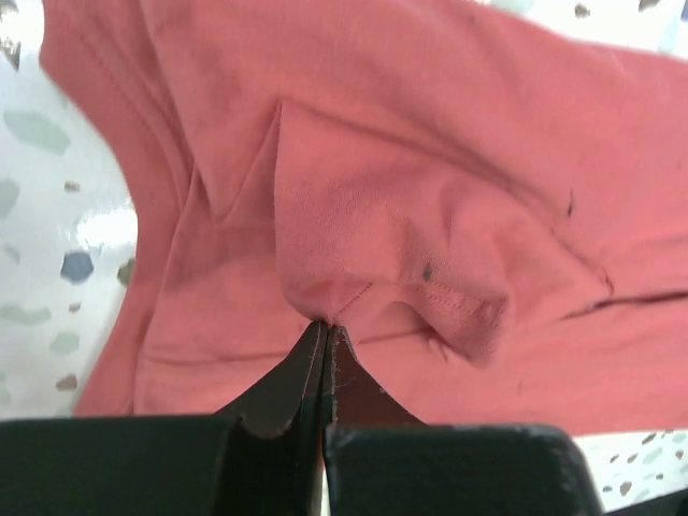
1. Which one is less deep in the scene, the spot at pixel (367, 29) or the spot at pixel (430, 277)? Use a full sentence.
Of the spot at pixel (367, 29) and the spot at pixel (430, 277), the one in front from the camera's view is the spot at pixel (367, 29).
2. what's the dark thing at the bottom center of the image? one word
gripper
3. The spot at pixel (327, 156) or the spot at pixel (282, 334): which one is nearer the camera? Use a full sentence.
Comparing the spot at pixel (327, 156) with the spot at pixel (282, 334), the nearer to the camera is the spot at pixel (327, 156).
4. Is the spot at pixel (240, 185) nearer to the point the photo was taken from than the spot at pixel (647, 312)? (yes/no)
yes
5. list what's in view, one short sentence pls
A crumpled reddish-pink cloth on a speckled white surface, with dark gripper fingers at the bottom edge.
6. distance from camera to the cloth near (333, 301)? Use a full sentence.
The cloth near (333, 301) lies at roughly 176 millimeters from the camera.
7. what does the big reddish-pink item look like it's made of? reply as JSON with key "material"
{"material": "fabric"}
